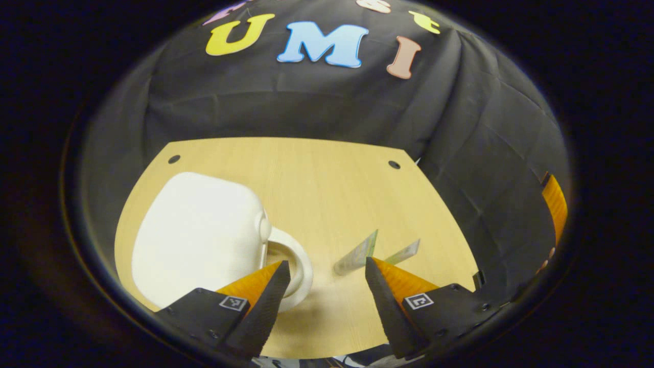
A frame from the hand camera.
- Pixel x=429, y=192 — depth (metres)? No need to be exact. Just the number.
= 0.59
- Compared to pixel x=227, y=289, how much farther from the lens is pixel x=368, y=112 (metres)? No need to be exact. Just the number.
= 0.69
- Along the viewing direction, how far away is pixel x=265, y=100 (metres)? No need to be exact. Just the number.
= 0.67
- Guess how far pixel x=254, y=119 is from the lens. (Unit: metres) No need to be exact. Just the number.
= 0.74
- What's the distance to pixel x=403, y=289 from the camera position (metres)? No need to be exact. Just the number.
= 0.08
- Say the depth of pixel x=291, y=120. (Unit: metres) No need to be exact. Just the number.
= 0.77
